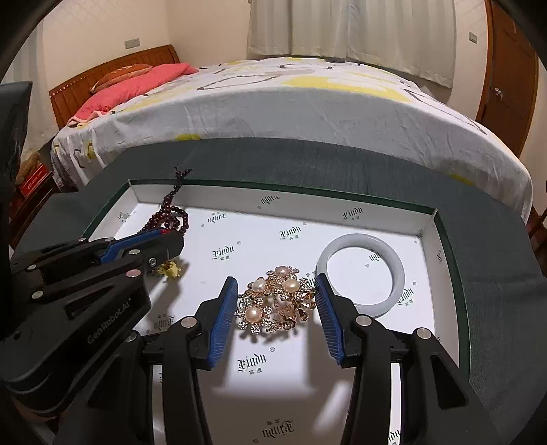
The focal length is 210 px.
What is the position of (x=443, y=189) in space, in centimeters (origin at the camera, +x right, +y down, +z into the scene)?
(25.0, -6.0, 23.5)

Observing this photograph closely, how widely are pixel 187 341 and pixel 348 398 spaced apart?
10.1 centimetres

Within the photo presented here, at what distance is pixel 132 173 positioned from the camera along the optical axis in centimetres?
30.3

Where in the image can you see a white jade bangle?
[362,274]

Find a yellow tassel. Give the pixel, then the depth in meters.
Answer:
(171,270), 0.149 meters

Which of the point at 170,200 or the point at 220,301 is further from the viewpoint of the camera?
the point at 170,200

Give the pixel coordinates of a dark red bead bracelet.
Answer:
[171,219]

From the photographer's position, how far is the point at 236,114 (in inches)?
13.77

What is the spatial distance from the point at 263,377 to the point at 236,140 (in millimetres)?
344

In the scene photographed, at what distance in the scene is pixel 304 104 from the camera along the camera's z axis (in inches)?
12.08

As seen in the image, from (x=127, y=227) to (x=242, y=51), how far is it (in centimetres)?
186.2

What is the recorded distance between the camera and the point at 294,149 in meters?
0.30

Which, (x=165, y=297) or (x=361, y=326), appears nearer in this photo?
(x=361, y=326)

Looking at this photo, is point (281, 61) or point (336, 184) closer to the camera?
point (336, 184)

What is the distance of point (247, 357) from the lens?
11.4 centimetres

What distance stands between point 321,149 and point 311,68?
61.1 cm

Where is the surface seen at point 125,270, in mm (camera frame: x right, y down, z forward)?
(-73, 20, 81)

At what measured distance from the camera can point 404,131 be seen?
0.27 m

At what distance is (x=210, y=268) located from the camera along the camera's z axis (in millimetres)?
159

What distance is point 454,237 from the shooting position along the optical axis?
0.17 metres
